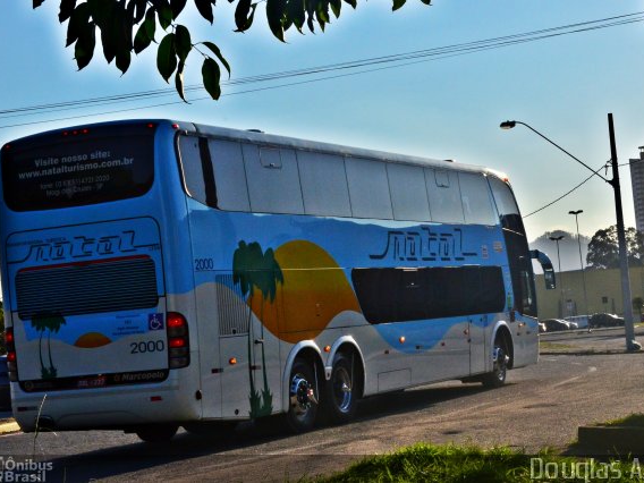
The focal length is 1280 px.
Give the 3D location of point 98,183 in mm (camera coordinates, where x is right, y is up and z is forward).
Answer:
(-2719, 709, 15509)

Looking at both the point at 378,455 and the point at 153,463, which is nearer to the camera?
the point at 378,455

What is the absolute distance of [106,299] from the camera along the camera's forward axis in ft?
50.3

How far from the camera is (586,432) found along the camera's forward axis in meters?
12.2

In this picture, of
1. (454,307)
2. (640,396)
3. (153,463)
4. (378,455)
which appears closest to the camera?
(378,455)

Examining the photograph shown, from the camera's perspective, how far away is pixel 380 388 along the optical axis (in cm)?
1982

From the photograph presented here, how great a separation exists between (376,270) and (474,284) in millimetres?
4073

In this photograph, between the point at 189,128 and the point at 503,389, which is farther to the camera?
the point at 503,389

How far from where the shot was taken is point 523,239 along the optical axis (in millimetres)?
26448

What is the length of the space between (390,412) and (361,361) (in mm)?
1638

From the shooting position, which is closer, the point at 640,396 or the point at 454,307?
the point at 640,396

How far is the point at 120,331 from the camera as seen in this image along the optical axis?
15147mm

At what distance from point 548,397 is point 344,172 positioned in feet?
15.9

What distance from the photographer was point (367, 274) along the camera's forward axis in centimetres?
1964

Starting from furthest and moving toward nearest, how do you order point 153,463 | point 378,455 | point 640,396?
point 640,396 → point 153,463 → point 378,455

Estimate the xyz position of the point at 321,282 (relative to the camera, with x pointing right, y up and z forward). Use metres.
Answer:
(-0.01, -0.59, 18.27)

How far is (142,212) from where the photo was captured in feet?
49.7

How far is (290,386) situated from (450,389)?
9.24 m

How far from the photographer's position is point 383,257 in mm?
20117

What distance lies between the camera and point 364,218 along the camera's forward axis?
1962 centimetres

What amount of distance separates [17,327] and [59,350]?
76cm

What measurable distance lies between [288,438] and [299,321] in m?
1.75

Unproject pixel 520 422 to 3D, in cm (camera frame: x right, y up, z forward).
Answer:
(249, -226, 1594)
